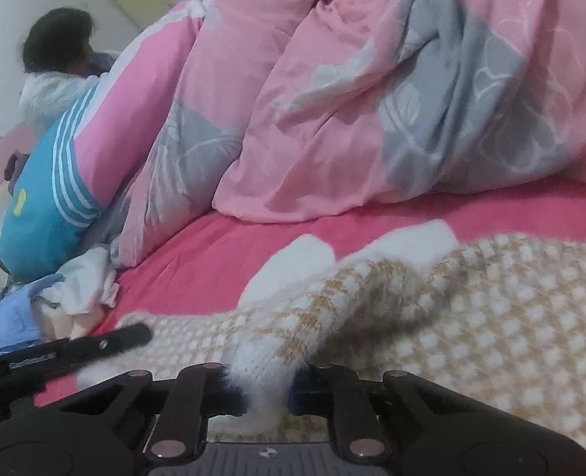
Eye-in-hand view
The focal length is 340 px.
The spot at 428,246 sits 21.4 cm from the camera.
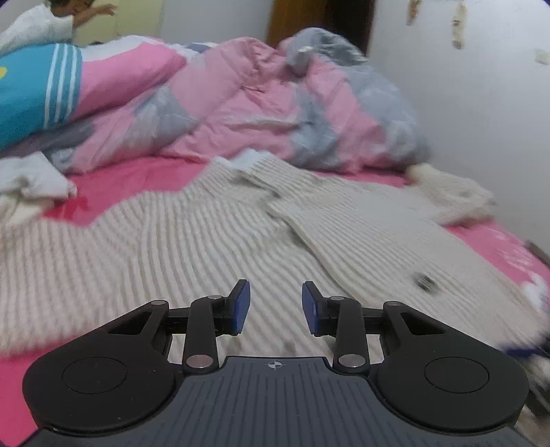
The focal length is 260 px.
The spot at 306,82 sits 64.8 cm from the camera.
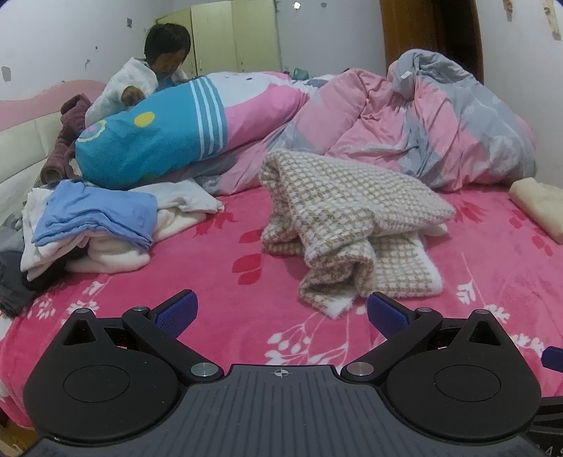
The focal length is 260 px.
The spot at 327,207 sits 33.2 cm from the camera.
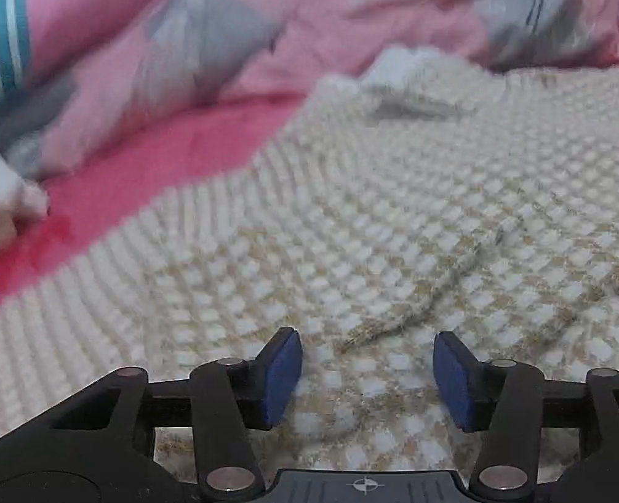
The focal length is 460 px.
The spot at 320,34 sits 45.3 cm from the camera.
